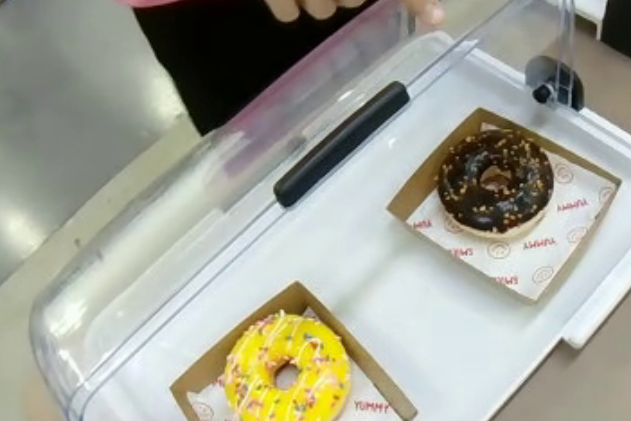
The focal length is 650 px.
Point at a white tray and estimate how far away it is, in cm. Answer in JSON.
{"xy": [448, 335], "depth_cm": 48.8}
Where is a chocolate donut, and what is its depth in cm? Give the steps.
Pixel: (497, 175)
Opposite edges: (439, 183), (552, 183)
Span in pixels = 552 - 439 = 113 px
Physical span ≈ 9.1 cm
Distance = focal length · physical span / span in pixels = 650 · 9.1 / 113 = 52.3 cm
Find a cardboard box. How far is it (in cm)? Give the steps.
Pixel: (421, 184)
Opposite edges: (464, 265), (541, 137)
Span in pixels = √((541 - 464)² + (265 - 137)²) = 149 px
Physical span ≈ 12.4 cm
Distance = focal length · physical span / span in pixels = 650 · 12.4 / 149 = 54.1 cm
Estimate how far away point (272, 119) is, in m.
0.369
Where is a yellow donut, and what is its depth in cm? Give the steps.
Pixel: (281, 340)
Opposite edges: (231, 401), (344, 351)
Span in pixels = √((344 - 231)² + (401 - 351)²) = 124 px
Physical span ≈ 9.1 cm
Distance = focal length · physical span / span in pixels = 650 · 9.1 / 124 = 47.7 cm
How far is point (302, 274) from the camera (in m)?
0.529
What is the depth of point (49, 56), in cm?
219.3
